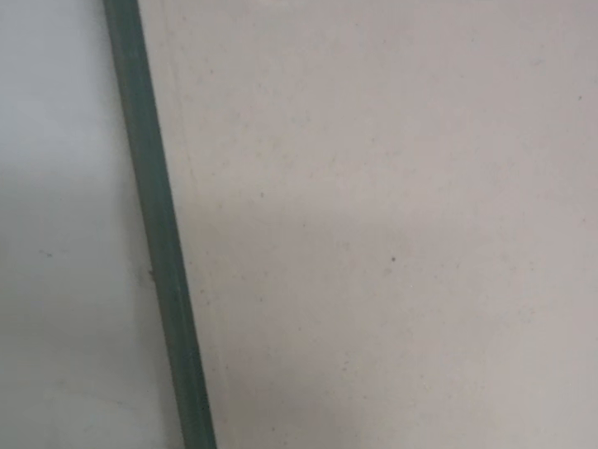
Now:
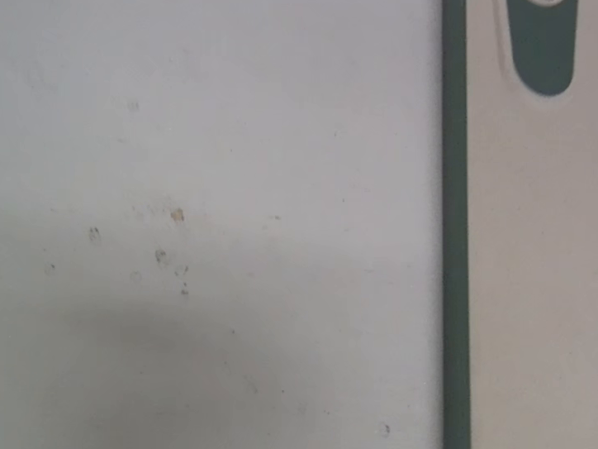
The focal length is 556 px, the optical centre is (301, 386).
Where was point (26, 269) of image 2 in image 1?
out of view
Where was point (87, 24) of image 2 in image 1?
out of view
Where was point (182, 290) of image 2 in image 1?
out of view
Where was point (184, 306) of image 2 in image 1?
out of view
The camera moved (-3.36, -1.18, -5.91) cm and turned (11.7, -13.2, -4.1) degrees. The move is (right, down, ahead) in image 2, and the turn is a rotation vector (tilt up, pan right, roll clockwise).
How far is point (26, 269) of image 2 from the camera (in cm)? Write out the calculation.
In image 1: out of view, so can't triangulate
Depth by eye ≈ 17.4 cm
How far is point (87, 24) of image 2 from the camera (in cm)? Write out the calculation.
In image 1: out of view, so can't triangulate
Depth by eye ≈ 18.7 cm
